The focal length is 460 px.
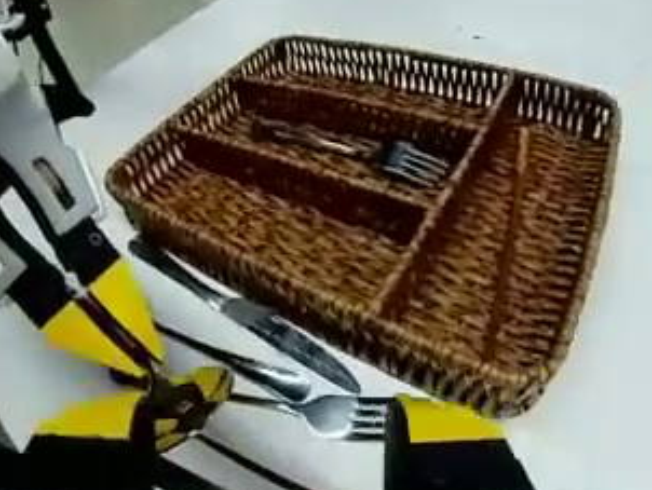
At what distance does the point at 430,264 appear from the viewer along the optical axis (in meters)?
0.279

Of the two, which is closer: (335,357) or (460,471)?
(460,471)

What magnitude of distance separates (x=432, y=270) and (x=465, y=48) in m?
0.310

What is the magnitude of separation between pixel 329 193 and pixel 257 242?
0.064 m

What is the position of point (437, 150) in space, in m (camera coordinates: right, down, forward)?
(0.087, -0.071, 0.338)

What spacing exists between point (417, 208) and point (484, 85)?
0.167m

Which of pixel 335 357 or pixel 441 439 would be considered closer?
pixel 441 439

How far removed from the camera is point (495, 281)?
10.72 inches

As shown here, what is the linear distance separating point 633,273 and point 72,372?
15.49 inches

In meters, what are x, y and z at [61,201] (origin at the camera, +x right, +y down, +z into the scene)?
(-0.108, -0.016, 0.164)

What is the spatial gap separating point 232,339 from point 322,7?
20.90 inches

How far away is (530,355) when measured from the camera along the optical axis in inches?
9.30

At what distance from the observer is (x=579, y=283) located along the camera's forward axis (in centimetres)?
20.7

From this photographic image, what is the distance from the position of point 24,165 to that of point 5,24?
0.531 m

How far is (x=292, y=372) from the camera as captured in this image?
10.39 inches

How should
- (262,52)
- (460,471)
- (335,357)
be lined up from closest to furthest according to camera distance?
(460,471) → (335,357) → (262,52)

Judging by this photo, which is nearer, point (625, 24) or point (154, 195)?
point (154, 195)

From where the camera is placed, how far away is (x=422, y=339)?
0.683 feet

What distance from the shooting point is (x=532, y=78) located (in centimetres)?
32.7

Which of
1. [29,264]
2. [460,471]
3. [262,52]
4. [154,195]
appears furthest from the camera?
[262,52]

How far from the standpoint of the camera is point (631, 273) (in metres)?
0.256

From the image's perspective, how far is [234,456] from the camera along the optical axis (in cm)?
23.3

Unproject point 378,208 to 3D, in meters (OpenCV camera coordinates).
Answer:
(0.034, -0.023, 0.294)
